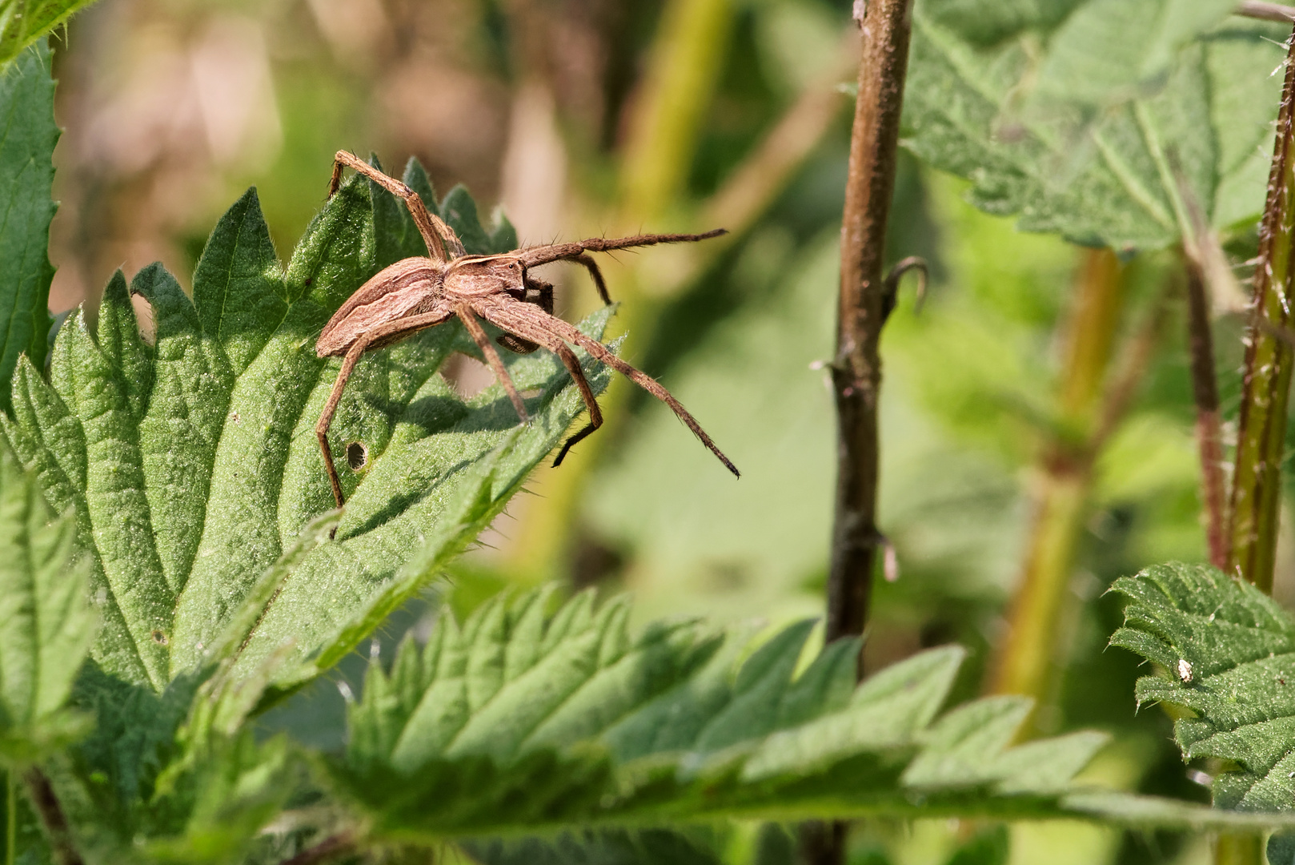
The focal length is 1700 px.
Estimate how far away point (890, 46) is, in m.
0.083
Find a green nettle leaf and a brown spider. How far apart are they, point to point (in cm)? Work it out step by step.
Green nettle leaf: at (671, 733), depth ≈ 7.6 cm
Brown spider: at (474, 299), depth ≈ 10.4 cm
Gap across the image ≈ 2.4 cm
Depth gap = 10.4 - 7.6 = 2.8 cm
Straight-line distance = sqrt(gap across the image^2 + depth gap^2) = sqrt(2.4^2 + 2.8^2) = 3.7 cm
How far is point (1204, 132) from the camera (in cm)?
10.3
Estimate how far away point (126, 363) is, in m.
0.088
